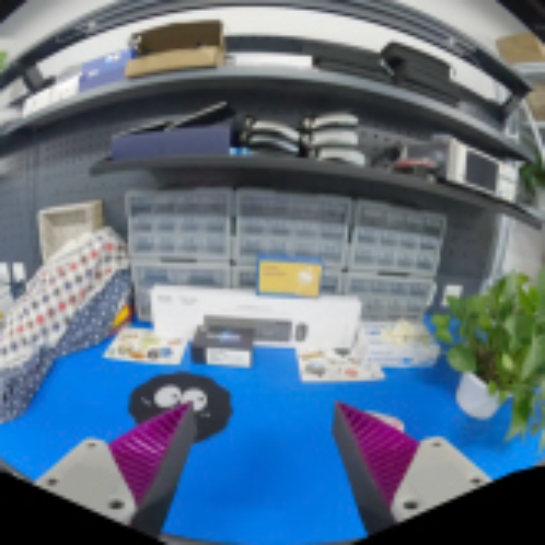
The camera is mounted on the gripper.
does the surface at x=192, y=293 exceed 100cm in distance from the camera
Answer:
no
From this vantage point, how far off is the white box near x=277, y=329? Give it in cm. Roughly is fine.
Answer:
72cm
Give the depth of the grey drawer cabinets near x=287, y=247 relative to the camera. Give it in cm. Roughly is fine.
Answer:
72cm
